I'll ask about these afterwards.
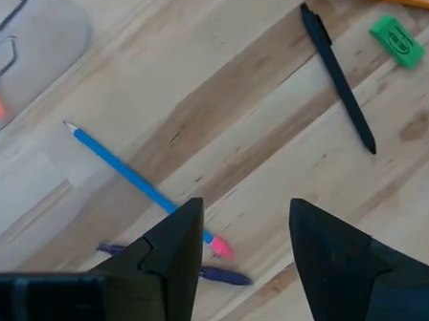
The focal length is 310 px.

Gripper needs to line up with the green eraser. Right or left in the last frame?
Right
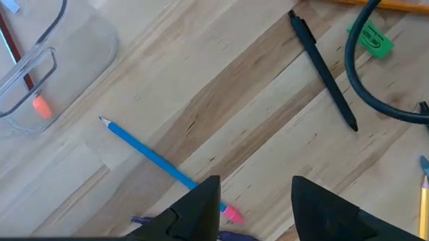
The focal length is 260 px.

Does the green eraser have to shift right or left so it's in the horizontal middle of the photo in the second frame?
Left
